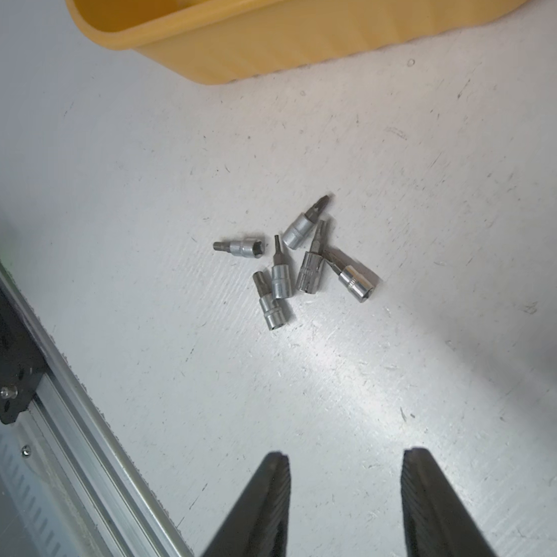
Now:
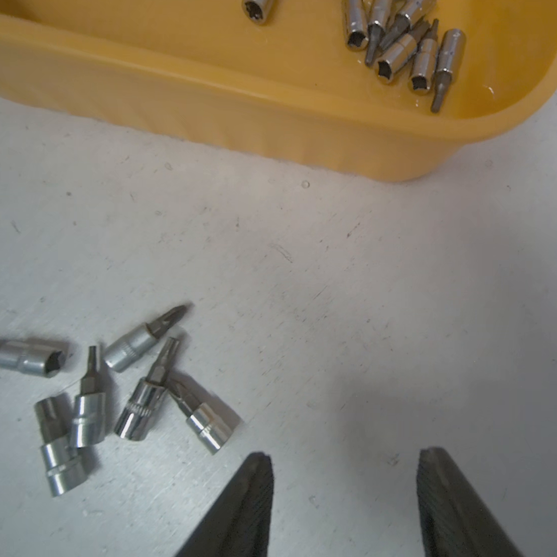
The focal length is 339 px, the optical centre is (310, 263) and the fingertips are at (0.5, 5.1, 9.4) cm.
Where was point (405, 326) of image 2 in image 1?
[533, 172]
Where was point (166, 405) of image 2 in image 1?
[325, 268]
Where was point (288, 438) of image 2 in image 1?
[421, 292]
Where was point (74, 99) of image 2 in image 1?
[238, 62]
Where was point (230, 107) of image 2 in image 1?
[322, 2]
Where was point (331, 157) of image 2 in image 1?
[422, 20]
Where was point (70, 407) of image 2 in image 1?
[270, 275]
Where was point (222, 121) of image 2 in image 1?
[325, 28]
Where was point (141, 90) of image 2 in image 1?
[265, 25]
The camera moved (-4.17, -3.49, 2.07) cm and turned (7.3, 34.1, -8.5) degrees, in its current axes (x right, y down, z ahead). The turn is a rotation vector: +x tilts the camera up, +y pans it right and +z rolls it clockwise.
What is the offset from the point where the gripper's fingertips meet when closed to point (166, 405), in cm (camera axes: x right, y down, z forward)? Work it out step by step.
Match in image 1: (325, 268)
Lens distortion: small, but non-square pixels can throw off triangulation
Depth by eye: about 14.0 cm
Right of the camera: about -6.0 cm
Down from the camera: about 5.5 cm
From the fingertips = (right, down, depth) - fingertips = (-6.0, 5.5, 14.0) - (0.5, 5.1, 9.4) = (-6.5, 0.4, 4.6) cm
Between the fingers? no
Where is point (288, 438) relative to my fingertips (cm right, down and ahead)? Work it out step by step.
Match in image 1: (421, 292)
Lens distortion: small, but non-square pixels can throw off triangulation
Depth by eye: about 14.5 cm
Right of the camera: about -1.0 cm
Down from the camera: about 7.0 cm
From the fingertips = (right, down, depth) - fingertips = (-1.0, 7.0, 14.5) - (0.5, 5.1, 9.4) = (-1.5, 1.9, 5.1) cm
Between the fingers? no
